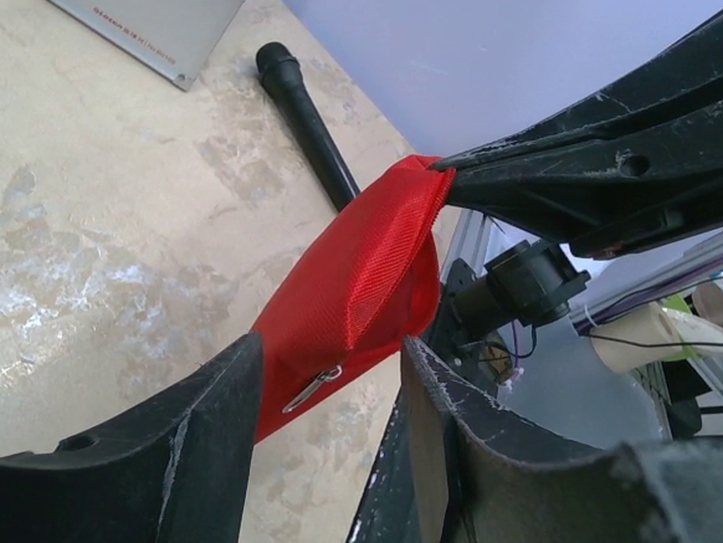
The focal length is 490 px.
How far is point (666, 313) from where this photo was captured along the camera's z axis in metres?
0.84

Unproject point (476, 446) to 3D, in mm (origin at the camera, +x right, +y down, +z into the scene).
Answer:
(17, 25, 71)

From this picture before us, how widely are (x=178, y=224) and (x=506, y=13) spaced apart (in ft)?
1.79

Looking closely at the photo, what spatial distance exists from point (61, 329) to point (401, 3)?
2.084ft

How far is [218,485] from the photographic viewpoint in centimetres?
9.0

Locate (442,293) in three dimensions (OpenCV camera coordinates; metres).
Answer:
(0.101, 0.028, 0.603)

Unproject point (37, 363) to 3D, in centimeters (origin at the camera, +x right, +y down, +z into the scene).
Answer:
(-18.2, 5.2, 26.8)

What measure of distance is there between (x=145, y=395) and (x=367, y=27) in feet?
2.08

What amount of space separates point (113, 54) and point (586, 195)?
0.42 metres

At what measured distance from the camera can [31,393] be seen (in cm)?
25.9

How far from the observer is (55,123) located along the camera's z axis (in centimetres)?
35.0

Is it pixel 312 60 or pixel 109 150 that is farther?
pixel 312 60

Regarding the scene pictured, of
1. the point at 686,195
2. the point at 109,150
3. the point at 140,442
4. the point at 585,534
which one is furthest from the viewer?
the point at 109,150

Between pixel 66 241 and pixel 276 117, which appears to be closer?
pixel 66 241

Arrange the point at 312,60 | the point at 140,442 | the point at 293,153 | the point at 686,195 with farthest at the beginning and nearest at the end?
the point at 312,60
the point at 293,153
the point at 686,195
the point at 140,442

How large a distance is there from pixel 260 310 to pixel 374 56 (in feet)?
1.69

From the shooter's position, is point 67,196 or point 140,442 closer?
point 140,442

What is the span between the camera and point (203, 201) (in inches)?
16.23

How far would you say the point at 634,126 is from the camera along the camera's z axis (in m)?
0.18

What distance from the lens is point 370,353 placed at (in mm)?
185

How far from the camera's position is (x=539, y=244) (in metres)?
0.50

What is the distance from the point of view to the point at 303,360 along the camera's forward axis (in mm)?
151

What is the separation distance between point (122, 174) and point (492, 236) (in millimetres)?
591
